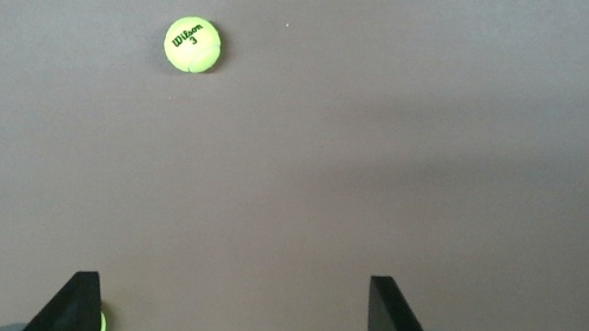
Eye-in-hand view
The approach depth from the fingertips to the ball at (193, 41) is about 390 mm.
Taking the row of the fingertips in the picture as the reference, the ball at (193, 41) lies above it.
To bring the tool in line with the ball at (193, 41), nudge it left.
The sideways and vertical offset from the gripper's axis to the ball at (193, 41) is 74 mm to the left and 132 mm up.
